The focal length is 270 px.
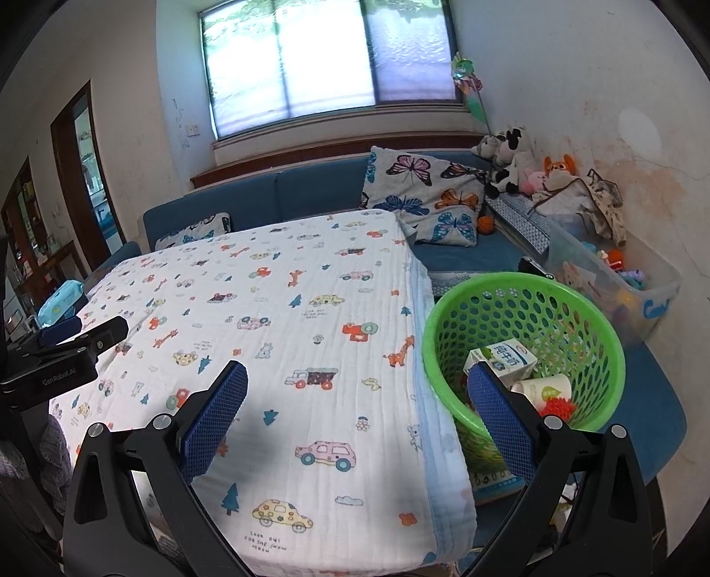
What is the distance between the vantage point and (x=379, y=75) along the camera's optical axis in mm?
1615

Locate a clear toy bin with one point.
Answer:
(621, 275)

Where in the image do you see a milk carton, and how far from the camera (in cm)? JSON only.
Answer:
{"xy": [503, 355], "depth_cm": 36.1}

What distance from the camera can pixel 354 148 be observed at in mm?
1491

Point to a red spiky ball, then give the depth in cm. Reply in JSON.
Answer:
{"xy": [560, 408], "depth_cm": 27.3}

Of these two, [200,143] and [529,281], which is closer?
[529,281]

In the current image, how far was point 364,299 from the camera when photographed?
379 millimetres

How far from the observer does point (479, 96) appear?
46.27 inches

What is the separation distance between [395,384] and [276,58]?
2.357 meters

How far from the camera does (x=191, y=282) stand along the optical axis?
49.9 centimetres

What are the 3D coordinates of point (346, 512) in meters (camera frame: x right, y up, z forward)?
(-0.008, -0.173, 0.157)

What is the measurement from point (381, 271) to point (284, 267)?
0.180 m

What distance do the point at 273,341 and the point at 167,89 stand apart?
6.472ft

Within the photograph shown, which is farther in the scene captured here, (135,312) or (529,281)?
(135,312)

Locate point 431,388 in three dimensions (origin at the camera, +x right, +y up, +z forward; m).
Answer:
(0.072, -0.099, 0.247)

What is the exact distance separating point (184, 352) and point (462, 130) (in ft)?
6.991

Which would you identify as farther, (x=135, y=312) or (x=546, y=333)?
(x=135, y=312)

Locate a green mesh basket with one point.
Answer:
(590, 310)

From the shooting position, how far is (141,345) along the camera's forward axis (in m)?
0.346

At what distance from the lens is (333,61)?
1552 millimetres

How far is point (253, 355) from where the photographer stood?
314 millimetres

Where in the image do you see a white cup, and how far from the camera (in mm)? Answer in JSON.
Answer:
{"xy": [543, 390], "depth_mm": 306}
